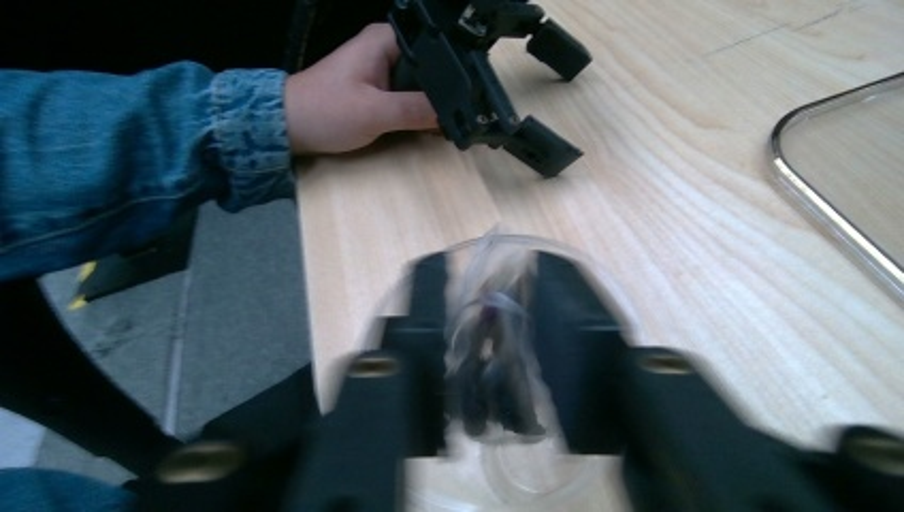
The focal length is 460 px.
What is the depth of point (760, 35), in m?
0.305
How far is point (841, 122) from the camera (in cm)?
24.8
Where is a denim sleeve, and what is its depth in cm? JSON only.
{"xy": [126, 148], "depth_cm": 27.4}
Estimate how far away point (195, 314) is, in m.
1.173
